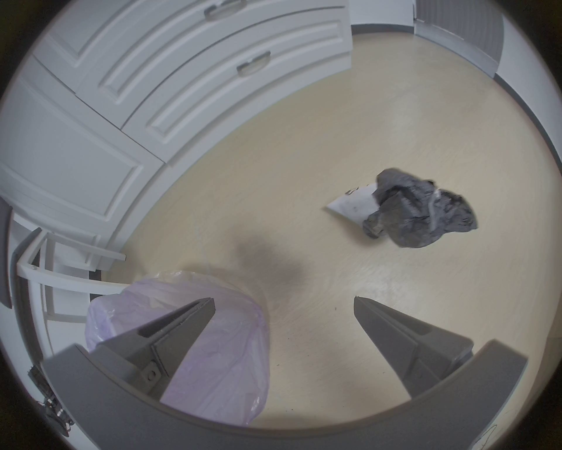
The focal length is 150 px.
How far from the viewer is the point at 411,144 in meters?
0.266

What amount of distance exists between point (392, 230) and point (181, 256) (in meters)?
0.475

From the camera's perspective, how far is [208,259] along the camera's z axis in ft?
1.126

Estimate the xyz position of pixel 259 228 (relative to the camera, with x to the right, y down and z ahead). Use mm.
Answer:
(-45, 7, 324)

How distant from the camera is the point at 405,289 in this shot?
205mm

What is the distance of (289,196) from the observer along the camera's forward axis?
0.324 m

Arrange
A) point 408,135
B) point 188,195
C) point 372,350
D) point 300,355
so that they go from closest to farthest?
point 372,350
point 300,355
point 408,135
point 188,195

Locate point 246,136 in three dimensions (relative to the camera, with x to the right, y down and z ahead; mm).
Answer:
(-109, -278, 430)

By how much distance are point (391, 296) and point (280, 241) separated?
0.228 metres

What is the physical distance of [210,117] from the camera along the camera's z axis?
1.217ft

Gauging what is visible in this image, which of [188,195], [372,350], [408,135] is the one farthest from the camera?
[188,195]

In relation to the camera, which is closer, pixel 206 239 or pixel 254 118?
pixel 206 239

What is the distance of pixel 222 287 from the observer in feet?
1.009

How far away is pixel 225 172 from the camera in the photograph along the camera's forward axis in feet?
1.341

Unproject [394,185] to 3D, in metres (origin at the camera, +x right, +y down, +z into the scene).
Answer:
(0.109, -0.039, 0.123)

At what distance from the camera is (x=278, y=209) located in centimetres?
32.4

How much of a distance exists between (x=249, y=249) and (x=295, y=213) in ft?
0.405

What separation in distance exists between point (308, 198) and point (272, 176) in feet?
0.355

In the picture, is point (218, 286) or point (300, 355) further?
point (218, 286)

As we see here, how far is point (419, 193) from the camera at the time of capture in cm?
10.9

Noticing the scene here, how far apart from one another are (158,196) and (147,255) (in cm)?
22.8

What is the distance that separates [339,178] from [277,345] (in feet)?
1.168

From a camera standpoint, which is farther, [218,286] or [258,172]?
[258,172]
